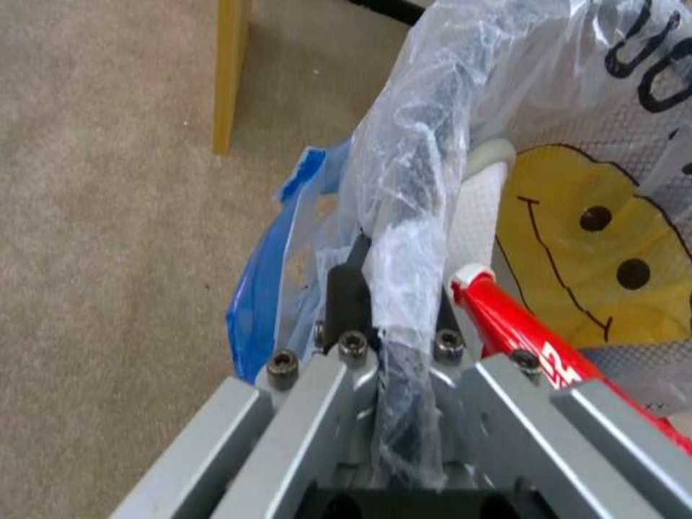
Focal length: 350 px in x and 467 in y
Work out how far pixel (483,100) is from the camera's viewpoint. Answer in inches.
I'd estimate 5.4 in.
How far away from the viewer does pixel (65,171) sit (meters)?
Roughly 0.502 m.
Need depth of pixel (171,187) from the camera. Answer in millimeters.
Roughly 544 mm.
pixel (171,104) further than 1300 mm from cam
no
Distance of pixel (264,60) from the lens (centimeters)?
Its depth is about 78.2 cm.
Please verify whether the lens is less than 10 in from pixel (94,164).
no
